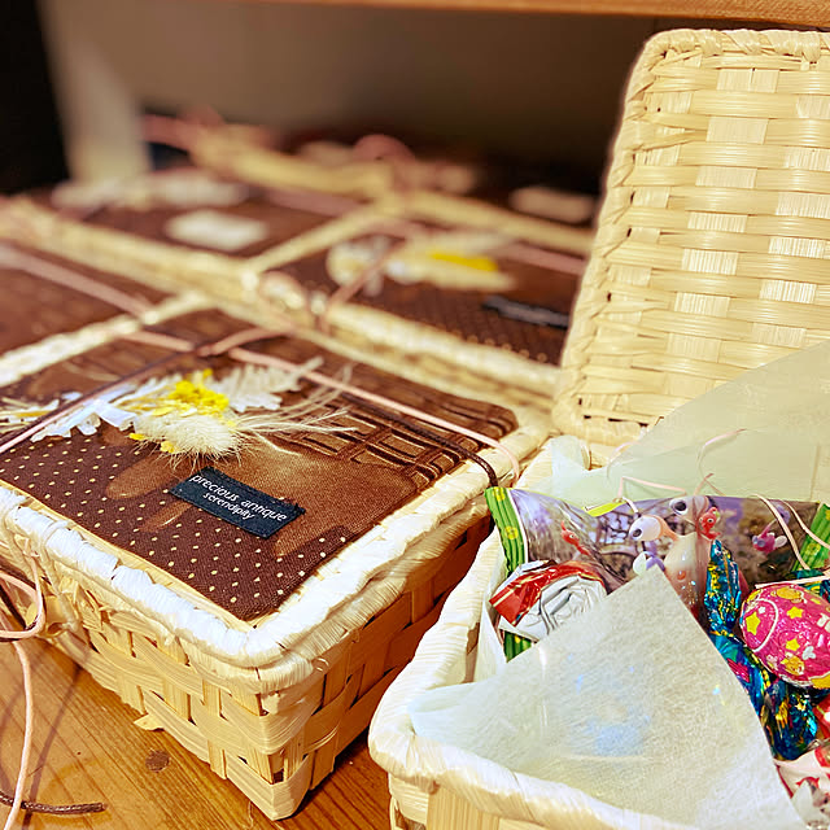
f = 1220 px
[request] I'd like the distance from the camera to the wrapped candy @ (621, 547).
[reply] About 13.8 inches
